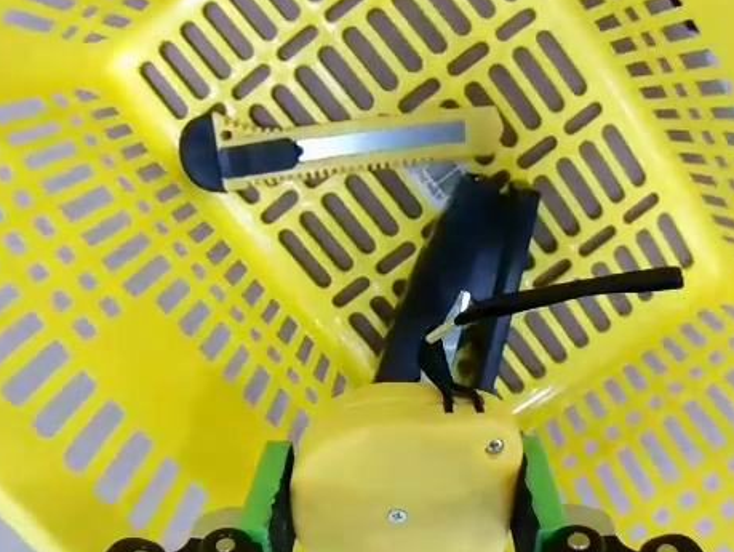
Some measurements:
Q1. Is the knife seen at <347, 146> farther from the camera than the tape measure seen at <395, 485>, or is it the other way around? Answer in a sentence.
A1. Looking at the knife seen at <347, 146> and the tape measure seen at <395, 485>, the one further back is the knife.

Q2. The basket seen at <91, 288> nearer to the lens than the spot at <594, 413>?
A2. Yep.

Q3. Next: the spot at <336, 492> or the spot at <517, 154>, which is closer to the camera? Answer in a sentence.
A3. For the spot at <336, 492> versus the spot at <517, 154>, closer to the camera is the spot at <336, 492>.

